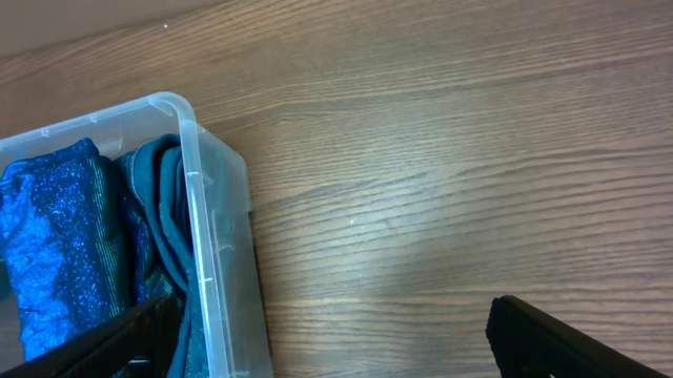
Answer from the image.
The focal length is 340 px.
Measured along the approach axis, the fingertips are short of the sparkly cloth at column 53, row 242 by 15.5 centimeters.
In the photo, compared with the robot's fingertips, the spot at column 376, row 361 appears lower.
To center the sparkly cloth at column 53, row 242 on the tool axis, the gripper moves 22.6 centimeters left and 8.1 centimeters down.
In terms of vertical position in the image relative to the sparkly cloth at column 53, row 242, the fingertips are further down.
